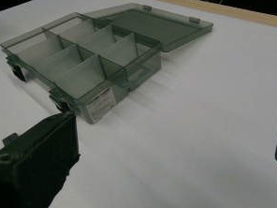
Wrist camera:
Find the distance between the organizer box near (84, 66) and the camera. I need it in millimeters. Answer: Roughly 247 mm.
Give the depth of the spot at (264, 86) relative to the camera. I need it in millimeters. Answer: Roughly 232 mm.
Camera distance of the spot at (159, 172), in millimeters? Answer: Depth: 181 mm.
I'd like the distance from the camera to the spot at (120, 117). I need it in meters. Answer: Its depth is about 0.23 m.
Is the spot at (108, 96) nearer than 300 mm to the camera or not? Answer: yes
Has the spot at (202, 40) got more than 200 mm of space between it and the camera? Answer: yes
